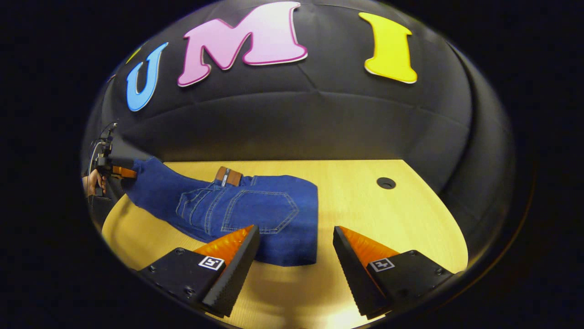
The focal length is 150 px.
the spot at pixel (333,265) camera distance (cm): 17.3
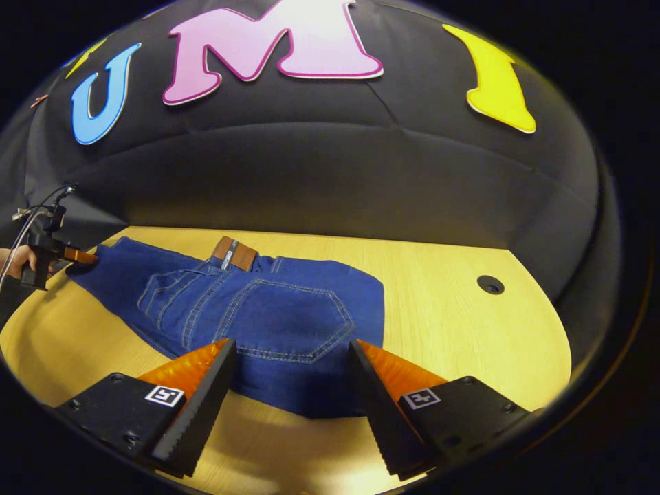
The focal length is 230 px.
the spot at pixel (242,144) camera distance (cm): 31.8
